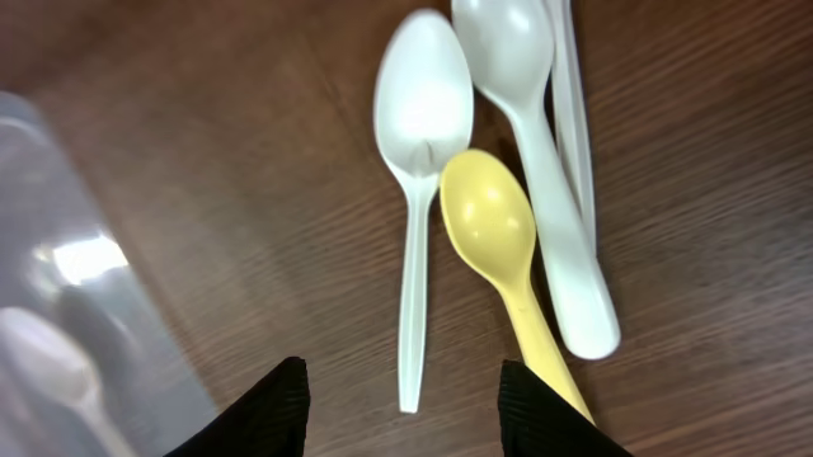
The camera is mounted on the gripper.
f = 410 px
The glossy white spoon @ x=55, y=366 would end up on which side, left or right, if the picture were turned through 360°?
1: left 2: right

1

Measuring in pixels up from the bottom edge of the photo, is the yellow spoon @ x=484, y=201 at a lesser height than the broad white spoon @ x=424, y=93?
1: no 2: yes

2

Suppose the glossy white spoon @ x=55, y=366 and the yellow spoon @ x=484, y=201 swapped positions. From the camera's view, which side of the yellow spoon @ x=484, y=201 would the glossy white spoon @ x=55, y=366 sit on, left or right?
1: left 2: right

2

